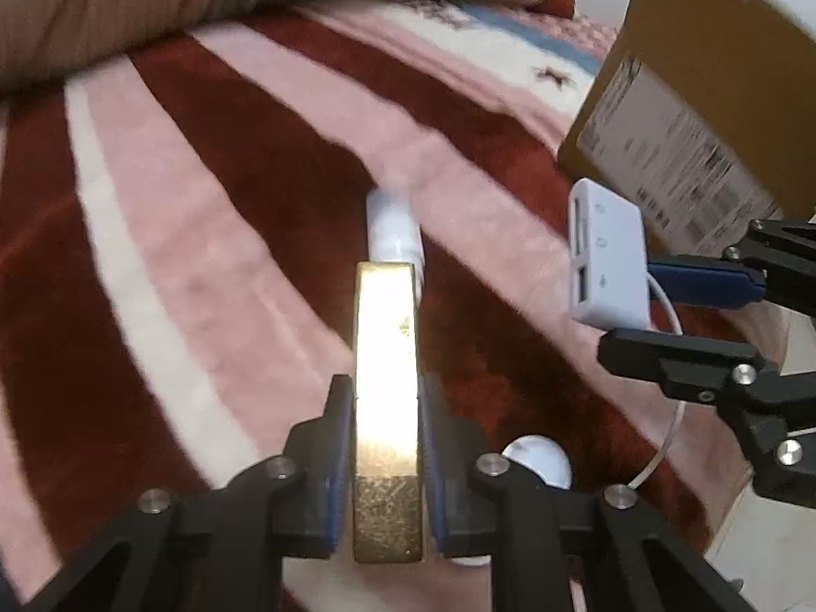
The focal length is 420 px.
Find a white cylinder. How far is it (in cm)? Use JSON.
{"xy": [392, 225], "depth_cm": 18.5}
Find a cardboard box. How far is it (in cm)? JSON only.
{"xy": [716, 114], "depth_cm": 15.4}
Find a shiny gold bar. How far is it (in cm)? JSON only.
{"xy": [388, 532], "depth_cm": 9.7}
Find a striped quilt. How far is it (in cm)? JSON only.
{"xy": [102, 299], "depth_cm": 16.5}
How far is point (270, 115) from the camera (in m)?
0.26
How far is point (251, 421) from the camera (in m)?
0.15
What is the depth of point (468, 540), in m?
0.07
